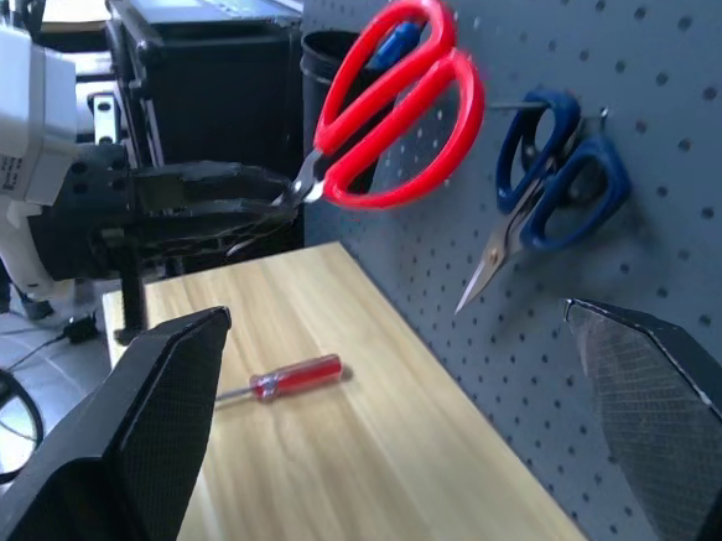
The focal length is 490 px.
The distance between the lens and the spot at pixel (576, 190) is 0.272 m.
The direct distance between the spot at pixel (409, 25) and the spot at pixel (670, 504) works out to 0.323 m.
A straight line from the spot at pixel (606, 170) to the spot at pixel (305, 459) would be 0.292 m long.
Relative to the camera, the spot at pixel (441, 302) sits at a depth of 0.448 m.
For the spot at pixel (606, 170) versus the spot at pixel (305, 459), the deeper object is the spot at pixel (305, 459).
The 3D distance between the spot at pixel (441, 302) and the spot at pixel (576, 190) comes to 0.196 m.
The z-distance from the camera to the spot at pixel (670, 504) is 0.073 m.
